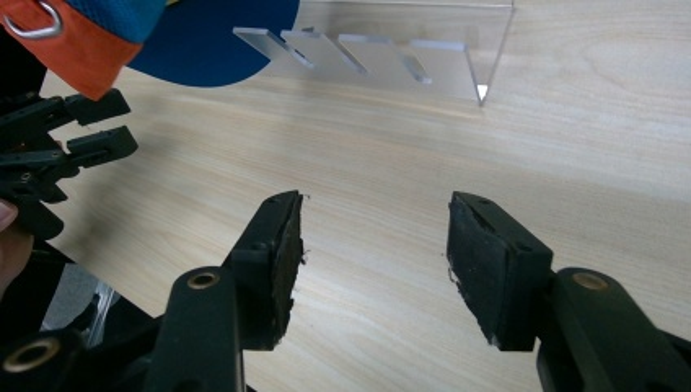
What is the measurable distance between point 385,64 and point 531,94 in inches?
3.29

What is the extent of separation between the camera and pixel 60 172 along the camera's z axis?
25.1 cm

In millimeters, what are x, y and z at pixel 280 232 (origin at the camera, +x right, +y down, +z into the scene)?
(-14, 8, 79)

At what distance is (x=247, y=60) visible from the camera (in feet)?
0.768

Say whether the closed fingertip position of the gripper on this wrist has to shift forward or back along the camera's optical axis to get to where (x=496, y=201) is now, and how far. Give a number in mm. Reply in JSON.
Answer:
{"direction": "forward", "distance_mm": 84}

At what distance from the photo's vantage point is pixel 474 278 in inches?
3.35

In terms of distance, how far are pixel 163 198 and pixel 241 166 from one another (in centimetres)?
9.3

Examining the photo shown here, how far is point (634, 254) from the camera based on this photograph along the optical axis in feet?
0.545

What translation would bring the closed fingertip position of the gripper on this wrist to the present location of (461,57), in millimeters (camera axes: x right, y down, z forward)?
(42, -66, 41)

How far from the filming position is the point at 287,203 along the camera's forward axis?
3.65 inches

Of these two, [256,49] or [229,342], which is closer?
[229,342]

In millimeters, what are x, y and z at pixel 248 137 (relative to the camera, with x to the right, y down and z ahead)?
(-78, -46, 285)

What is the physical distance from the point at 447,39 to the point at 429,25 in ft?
0.056

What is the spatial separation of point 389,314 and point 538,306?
5.94 inches

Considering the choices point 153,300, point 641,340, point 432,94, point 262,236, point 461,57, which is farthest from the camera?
point 153,300

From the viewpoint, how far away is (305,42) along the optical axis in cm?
19.5

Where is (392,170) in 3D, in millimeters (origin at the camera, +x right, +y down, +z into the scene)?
(30, -16, 227)

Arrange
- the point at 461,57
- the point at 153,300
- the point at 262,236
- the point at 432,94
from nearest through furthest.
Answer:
1. the point at 262,236
2. the point at 461,57
3. the point at 432,94
4. the point at 153,300

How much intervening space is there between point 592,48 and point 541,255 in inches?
6.88

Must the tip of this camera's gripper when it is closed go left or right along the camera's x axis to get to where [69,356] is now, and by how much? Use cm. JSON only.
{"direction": "left", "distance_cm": 5.0}

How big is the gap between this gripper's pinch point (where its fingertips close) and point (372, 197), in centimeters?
11.8

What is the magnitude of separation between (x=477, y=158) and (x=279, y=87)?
0.526ft

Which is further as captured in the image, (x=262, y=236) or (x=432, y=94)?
(x=432, y=94)

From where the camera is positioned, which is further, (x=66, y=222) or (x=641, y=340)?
(x=66, y=222)

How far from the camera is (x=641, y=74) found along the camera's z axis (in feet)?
0.574

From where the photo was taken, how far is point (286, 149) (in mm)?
267

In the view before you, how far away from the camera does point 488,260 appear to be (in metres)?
0.078
